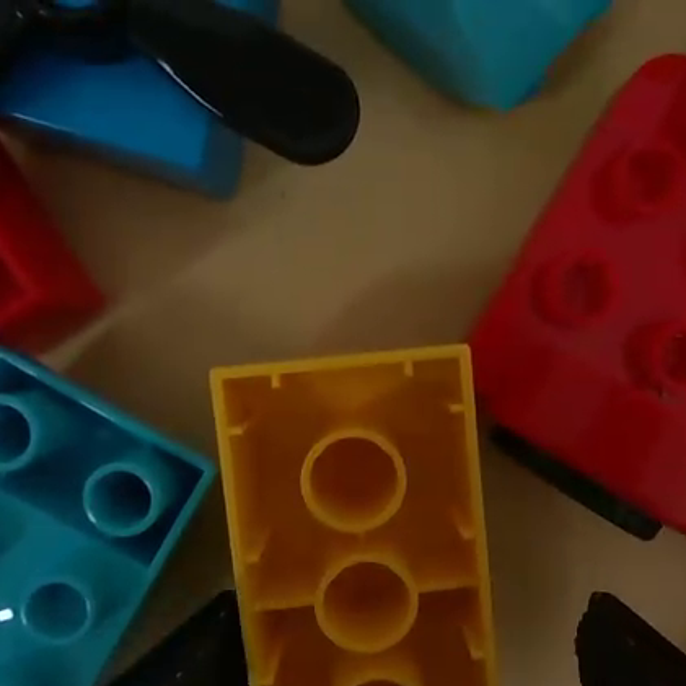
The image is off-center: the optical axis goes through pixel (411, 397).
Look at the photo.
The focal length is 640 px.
the fingertips are the origin. camera axes are x right, y down, z forward. where is the black propeller, in centimeters? Answer: (-1.7, -7.1, -2.1)
